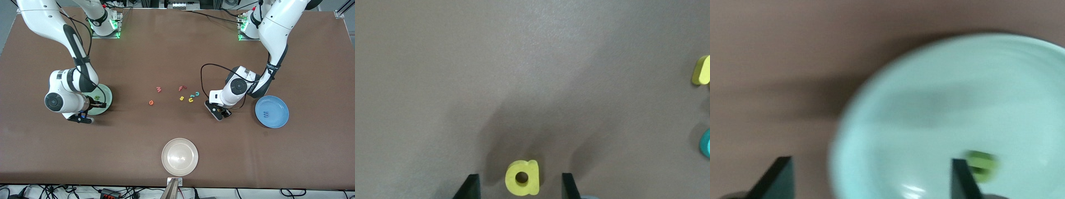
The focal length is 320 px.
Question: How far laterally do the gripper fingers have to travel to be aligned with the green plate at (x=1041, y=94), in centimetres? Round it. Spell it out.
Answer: Eleven centimetres right.

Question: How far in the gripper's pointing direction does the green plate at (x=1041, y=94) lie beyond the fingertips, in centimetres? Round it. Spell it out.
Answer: Six centimetres.

